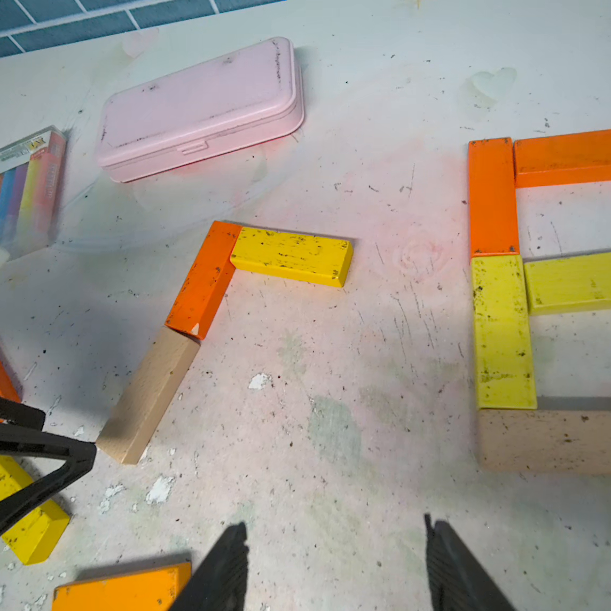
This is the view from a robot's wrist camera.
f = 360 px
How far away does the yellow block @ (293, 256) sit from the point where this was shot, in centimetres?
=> 26.4
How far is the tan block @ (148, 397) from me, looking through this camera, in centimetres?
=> 25.3
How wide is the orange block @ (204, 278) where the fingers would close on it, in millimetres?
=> 32
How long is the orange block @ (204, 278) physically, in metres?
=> 0.089
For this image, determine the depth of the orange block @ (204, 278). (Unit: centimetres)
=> 27.7
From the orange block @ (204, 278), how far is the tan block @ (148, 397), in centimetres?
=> 9.0
